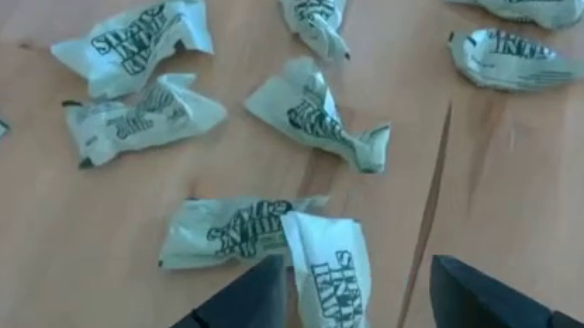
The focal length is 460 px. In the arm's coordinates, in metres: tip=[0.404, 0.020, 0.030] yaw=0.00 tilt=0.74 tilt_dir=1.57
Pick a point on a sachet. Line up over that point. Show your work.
Sachet: pixel (331, 308)
Spot straight below the gripper: (361, 298)
Gap right in the picture ≈ -0.009 m
Gap up in the picture ≈ -0.004 m
Picture right, in the arm's axes = (cos(yaw), sin(yaw)) = (cos(0.00), sin(0.00)) = (1.000, 0.000)
Picture up, in the arm's axes = (-sin(yaw), cos(yaw)) = (0.000, 1.000)
Move = gap right × picture right + gap up × picture up = -0.009 × (1.000, 0.000) + (-0.004) × (0.000, 1.000) = (-0.009, -0.004) m
Target = tip + move = (0.404, 0.020) + (-0.009, -0.004) = (0.395, 0.016) m
Length of the move = √((-0.009)² + (-0.004)²) = 0.010 m
Lined up before moving (within 0.02 m)? 0.010 < 0.02, so yes
